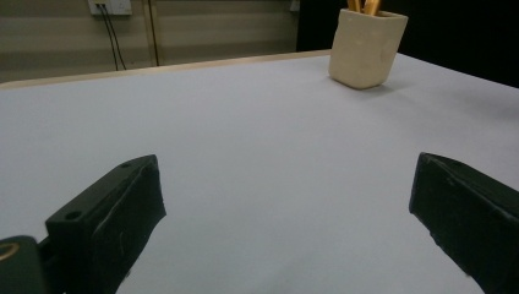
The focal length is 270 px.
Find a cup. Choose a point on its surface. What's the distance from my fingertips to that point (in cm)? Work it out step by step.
Where the fingertips would meet: pixel (282, 164), depth ≈ 11.4 cm
Cup: pixel (366, 48), depth ≈ 39.0 cm
Forward = object depth − fingertip depth = 39.0 − 11.4 = 27.6 cm
Right of the fingertips ≈ 14.8 cm
Down from the fingertips ≈ -15.3 cm
Distance = √(forward² + right² + down²) = √(27.6² + 14.8² + (-15.3)²) = 34.9 cm
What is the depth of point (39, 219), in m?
0.184
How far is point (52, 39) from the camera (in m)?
1.155
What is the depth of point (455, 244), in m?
0.074
